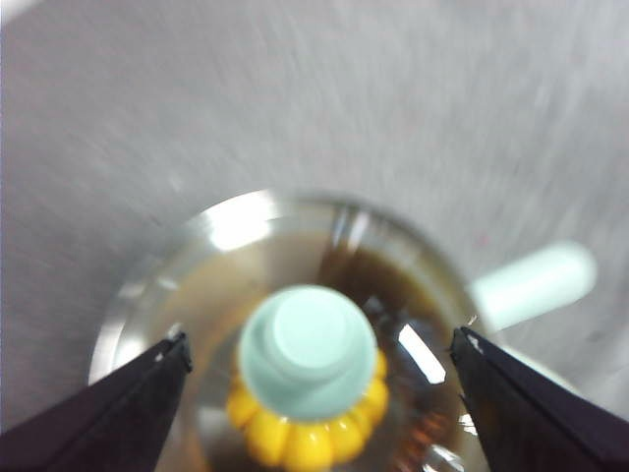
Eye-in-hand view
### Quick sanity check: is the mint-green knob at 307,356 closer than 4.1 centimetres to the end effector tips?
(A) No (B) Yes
(B) Yes

